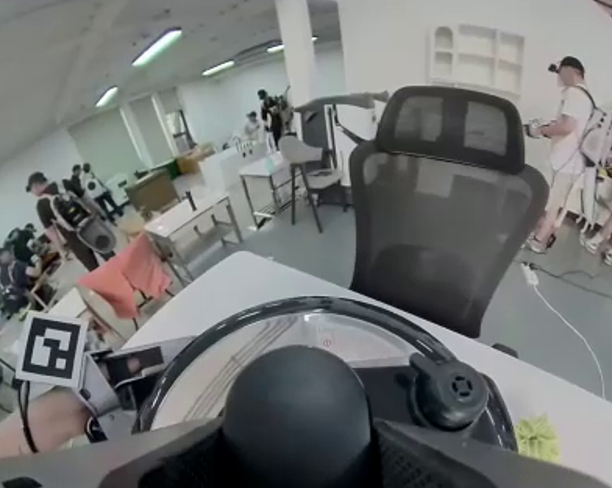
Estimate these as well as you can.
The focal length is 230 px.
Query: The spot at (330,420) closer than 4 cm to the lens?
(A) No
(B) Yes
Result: A
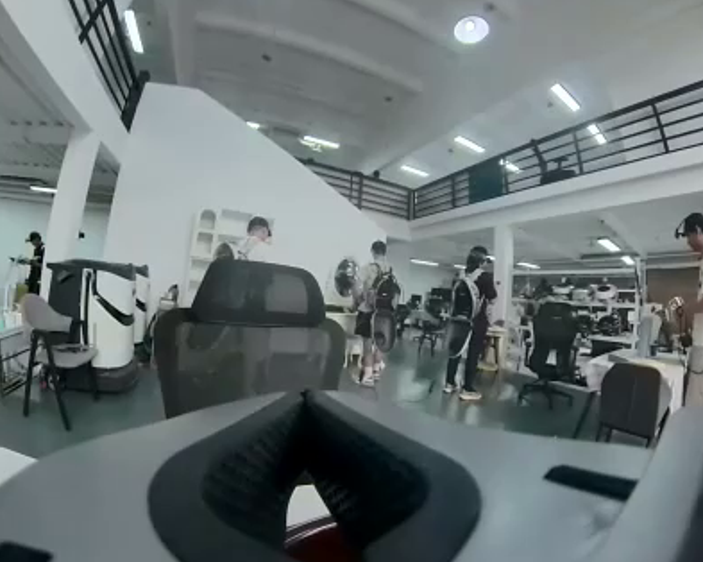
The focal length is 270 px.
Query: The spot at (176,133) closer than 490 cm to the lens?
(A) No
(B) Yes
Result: B
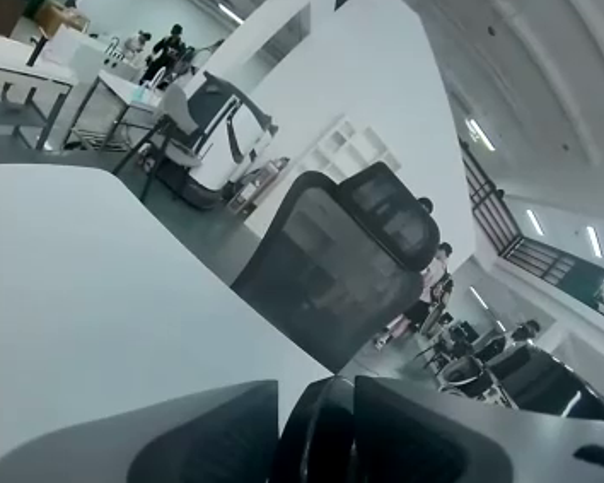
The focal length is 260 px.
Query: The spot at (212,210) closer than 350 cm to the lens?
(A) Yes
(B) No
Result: A
